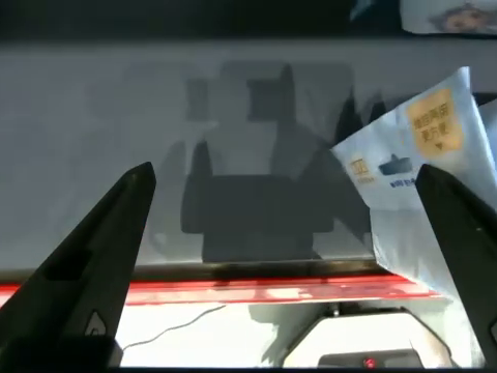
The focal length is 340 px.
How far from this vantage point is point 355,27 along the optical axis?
212 millimetres

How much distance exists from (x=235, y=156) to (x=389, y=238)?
9.6cm

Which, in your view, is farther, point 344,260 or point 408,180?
point 344,260

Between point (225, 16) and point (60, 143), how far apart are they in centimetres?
12.5

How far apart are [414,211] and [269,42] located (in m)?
0.132

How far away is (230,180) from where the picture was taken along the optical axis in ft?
0.657

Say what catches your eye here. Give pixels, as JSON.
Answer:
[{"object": "pack", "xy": [436, 233]}]

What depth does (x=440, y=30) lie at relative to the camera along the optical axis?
19.9 cm

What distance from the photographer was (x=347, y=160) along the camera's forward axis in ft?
0.628

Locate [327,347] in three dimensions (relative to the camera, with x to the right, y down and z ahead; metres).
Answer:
(0.204, 0.413, 0.861)

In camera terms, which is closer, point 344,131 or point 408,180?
point 408,180

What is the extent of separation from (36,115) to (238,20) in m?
0.133

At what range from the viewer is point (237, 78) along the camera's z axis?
0.208 m

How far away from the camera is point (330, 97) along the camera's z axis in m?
0.207

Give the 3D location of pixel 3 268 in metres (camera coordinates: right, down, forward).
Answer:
(-0.136, 0.046, 0.194)

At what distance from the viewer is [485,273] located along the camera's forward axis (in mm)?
86

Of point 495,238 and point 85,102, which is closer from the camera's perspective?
point 495,238

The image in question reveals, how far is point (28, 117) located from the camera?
0.677 ft
